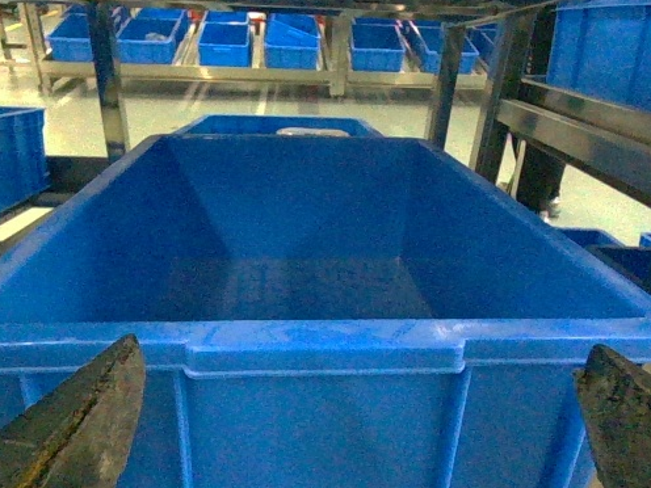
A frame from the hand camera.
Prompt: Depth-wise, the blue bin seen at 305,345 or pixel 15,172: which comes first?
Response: That's the blue bin seen at 305,345.

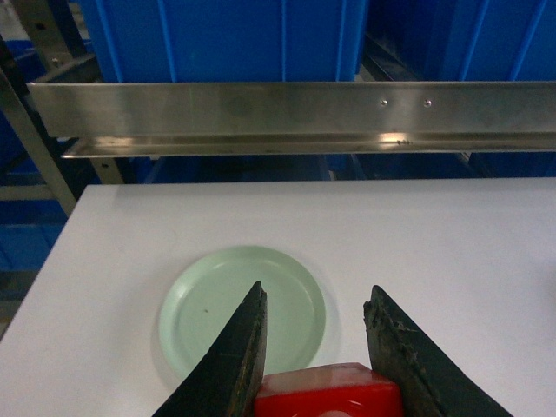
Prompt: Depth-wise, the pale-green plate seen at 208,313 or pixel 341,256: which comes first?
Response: That's the pale-green plate seen at 208,313.

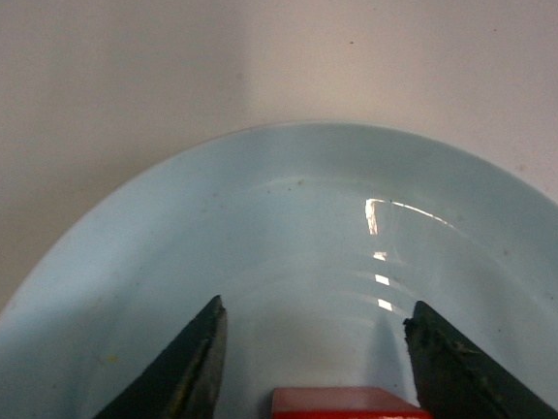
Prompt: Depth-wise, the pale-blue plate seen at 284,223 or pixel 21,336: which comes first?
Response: That's pixel 21,336.

